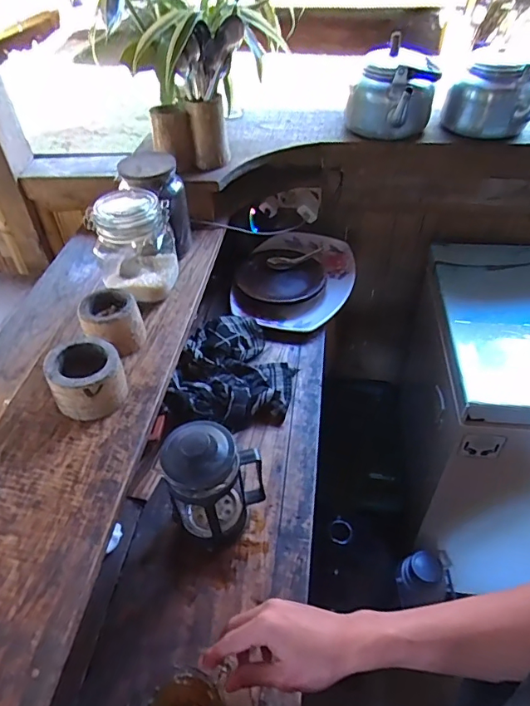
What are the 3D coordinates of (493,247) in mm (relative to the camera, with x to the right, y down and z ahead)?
(552, -257, 1163)

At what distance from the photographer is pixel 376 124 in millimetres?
955

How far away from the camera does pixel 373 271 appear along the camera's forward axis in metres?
1.37

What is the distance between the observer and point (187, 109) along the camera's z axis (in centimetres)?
84.2

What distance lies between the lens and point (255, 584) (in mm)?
602

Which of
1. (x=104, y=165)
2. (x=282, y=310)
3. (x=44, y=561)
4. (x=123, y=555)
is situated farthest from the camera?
(x=104, y=165)

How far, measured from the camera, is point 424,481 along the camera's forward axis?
1.30m

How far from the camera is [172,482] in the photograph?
1.771ft

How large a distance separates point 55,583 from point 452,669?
38.0 cm

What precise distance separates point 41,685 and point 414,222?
1139 mm

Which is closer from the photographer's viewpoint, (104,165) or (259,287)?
(259,287)

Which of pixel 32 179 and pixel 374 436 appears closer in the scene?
pixel 32 179

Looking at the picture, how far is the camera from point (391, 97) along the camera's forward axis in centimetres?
92.0

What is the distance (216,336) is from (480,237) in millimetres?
787

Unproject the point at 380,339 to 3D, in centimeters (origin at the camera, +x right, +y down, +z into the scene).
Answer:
(38.0, -4.5, 158.6)

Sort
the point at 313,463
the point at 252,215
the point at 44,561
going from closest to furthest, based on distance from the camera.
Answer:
the point at 44,561, the point at 313,463, the point at 252,215

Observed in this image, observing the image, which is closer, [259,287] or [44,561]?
[44,561]

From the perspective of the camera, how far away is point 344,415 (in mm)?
1498

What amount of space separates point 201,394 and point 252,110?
680 millimetres

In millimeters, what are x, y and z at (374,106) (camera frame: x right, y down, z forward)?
(214, -483, 941)

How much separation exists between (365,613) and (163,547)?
0.29 meters

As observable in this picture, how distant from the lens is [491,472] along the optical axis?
1061mm

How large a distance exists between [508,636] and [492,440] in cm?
52.8
